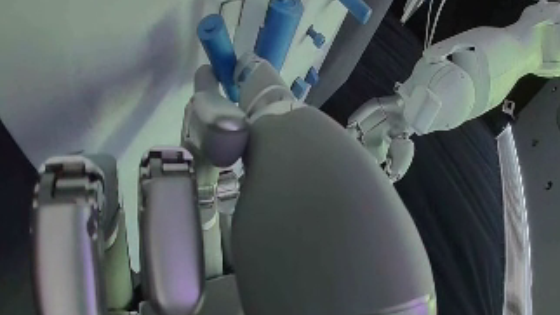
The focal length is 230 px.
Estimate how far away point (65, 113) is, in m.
0.089
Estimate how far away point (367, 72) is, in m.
1.407
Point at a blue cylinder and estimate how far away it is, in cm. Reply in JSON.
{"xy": [282, 14], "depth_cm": 13.6}
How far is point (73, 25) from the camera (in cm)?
7.1
